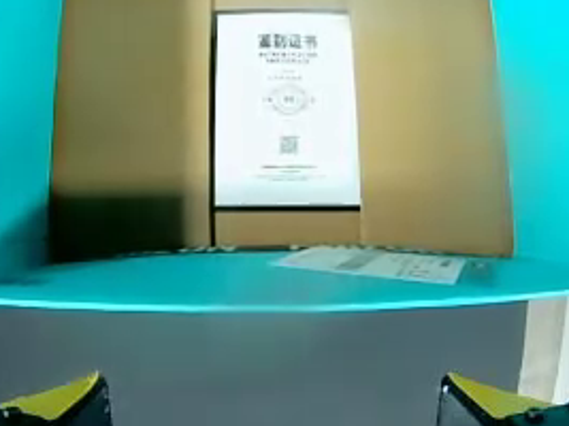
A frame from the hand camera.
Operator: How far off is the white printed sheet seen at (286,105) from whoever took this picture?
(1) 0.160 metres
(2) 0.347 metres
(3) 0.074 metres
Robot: 2
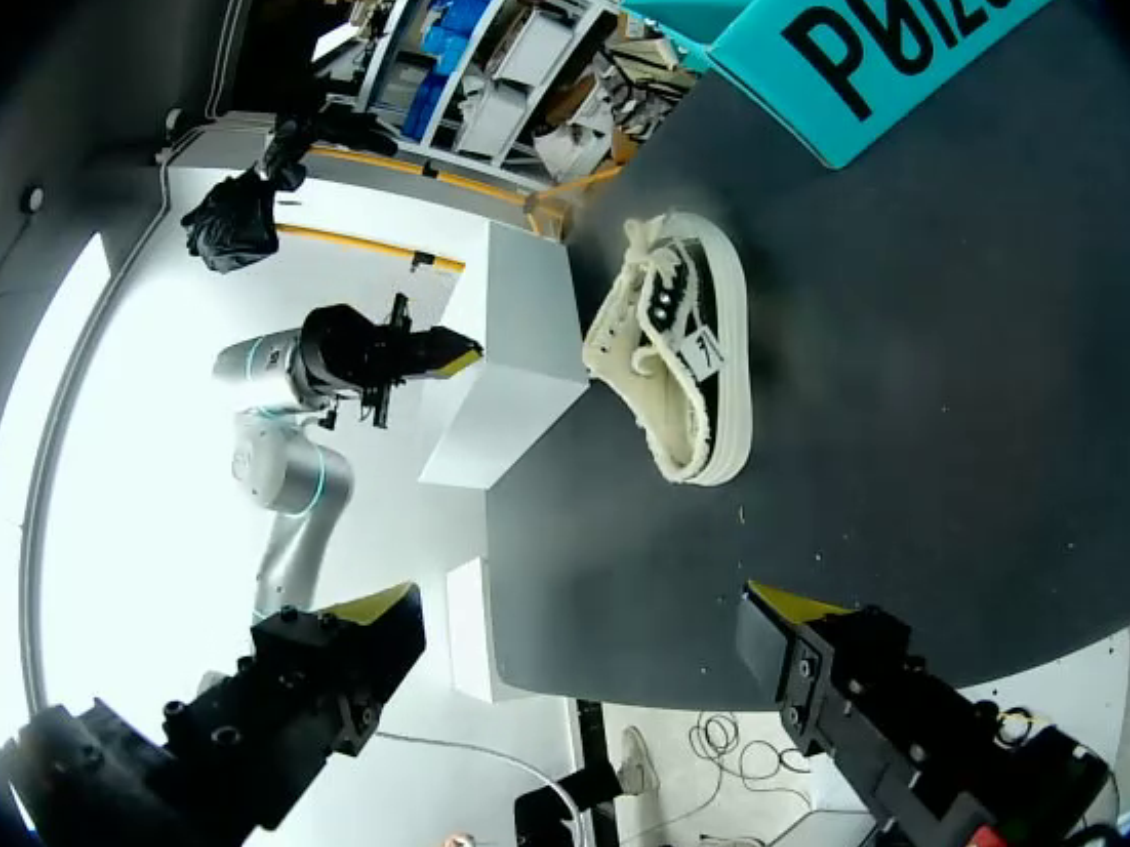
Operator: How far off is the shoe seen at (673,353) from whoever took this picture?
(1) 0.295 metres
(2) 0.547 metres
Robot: 1
